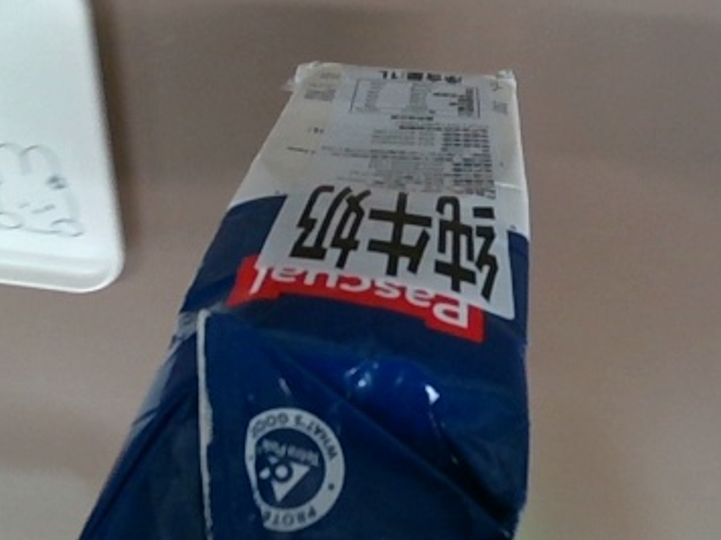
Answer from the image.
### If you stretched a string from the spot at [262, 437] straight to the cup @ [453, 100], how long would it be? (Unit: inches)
not in view

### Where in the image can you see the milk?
[373, 346]

